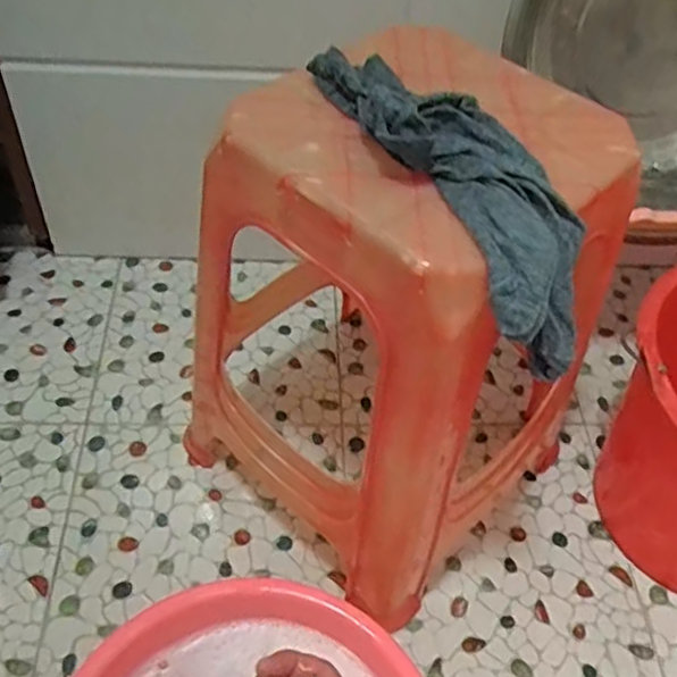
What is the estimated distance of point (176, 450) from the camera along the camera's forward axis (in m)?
0.819

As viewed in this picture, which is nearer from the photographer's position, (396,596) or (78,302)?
(396,596)

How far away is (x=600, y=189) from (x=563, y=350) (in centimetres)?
12.3

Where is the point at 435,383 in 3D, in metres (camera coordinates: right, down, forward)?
(0.066, 0.030, 0.490)

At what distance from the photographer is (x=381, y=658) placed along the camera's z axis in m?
0.594

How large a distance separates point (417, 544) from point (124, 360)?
0.458m

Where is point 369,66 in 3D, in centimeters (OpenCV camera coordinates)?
(2.3, -20.4, 54.3)

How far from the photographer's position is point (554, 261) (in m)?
0.436

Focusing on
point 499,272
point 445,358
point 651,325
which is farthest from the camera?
point 651,325

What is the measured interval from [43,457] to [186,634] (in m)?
0.294

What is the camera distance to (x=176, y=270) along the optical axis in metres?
1.002

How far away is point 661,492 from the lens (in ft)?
2.260

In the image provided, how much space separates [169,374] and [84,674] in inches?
15.40

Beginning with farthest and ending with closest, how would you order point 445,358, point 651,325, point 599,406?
point 599,406 → point 651,325 → point 445,358

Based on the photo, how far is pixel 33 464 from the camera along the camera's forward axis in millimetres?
795

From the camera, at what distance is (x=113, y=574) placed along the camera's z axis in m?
0.730

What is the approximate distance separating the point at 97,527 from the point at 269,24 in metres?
0.707

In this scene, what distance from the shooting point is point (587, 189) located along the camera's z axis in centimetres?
49.0

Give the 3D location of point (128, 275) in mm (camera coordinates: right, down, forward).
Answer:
(-291, -87, 1006)

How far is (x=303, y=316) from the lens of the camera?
983 millimetres

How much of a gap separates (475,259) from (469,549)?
444 millimetres

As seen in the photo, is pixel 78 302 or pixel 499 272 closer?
pixel 499 272

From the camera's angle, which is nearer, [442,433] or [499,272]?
[499,272]
